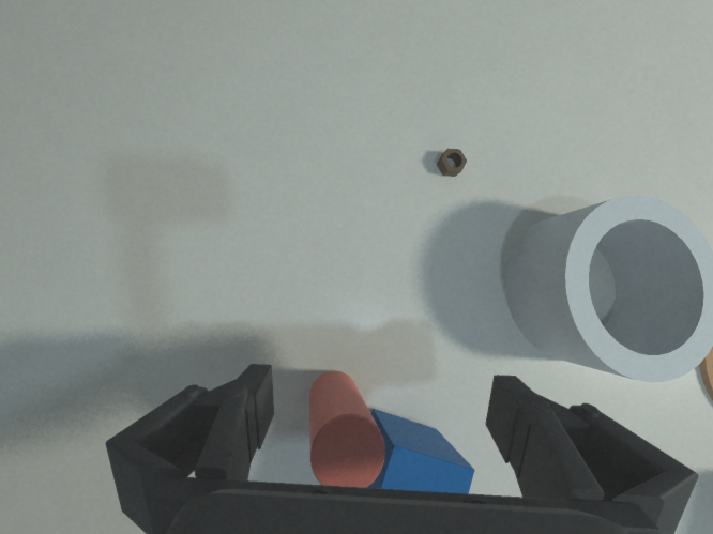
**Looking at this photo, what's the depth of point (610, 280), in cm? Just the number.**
21.9

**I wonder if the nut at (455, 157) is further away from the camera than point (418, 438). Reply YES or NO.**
YES

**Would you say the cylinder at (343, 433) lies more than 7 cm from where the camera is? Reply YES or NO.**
YES

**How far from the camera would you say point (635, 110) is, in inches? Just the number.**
9.3

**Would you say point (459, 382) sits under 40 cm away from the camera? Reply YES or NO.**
YES

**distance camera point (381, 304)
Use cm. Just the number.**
18.8

